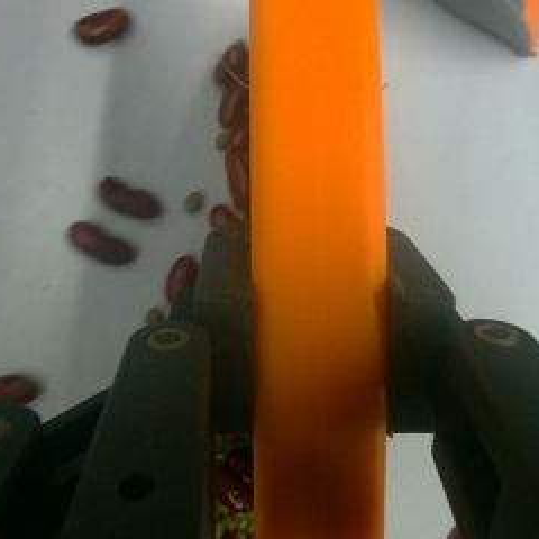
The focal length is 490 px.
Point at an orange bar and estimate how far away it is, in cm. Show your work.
Position in the image: (317, 207)
Edge pixels: (252, 269), (385, 269)
Apparent size = 385 - 252 = 133 px
Real size ≈ 1.8 cm
Depth = focal length × real size / apparent size = 490 × 1.8 / 133 = 6.6 cm
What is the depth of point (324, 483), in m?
0.07
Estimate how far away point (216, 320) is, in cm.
6.5
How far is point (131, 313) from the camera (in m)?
0.13
